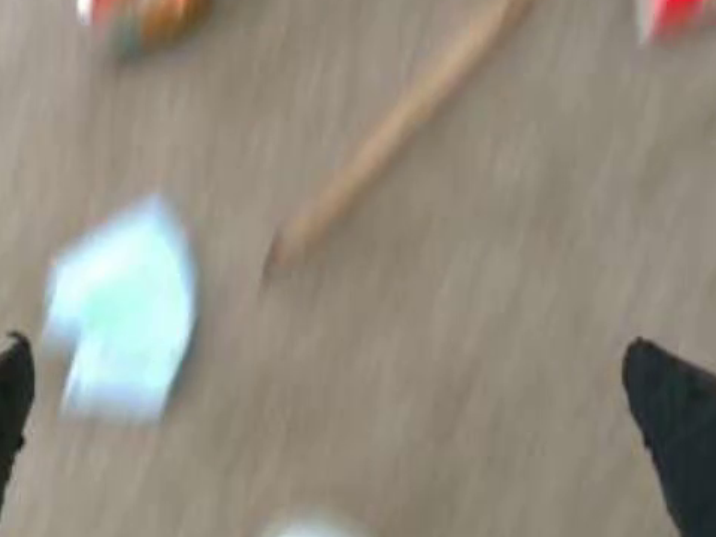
Input: Point <556, 507> is how far from the camera?
Output: 39.8 centimetres
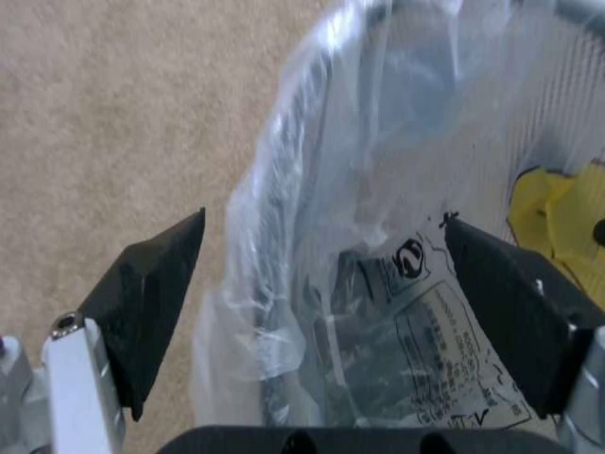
Input: Point <53, 64> is how far from the camera?
Output: 36.8 centimetres
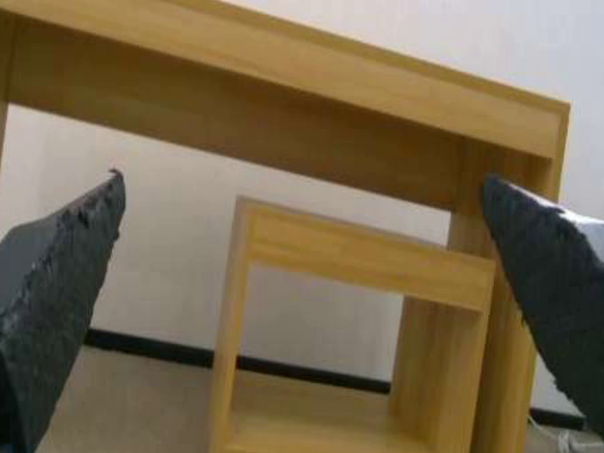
Input: Point <329, 88> is how far from the camera?
Output: 88.8 centimetres
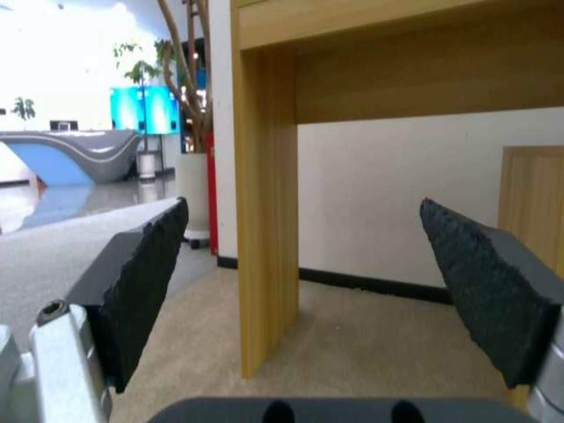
Input: Point <251, 299> is how far from the camera?
Output: 77.6 centimetres
